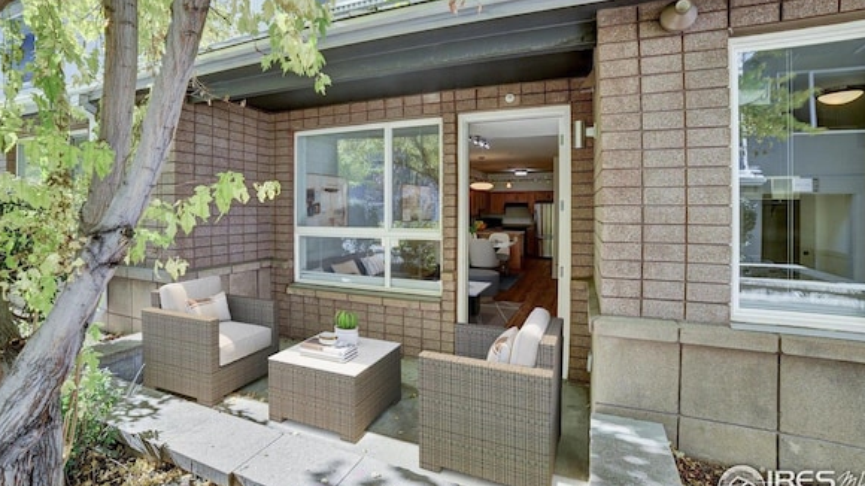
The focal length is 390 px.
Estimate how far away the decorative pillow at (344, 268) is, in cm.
485.7
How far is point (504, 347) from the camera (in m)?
2.47
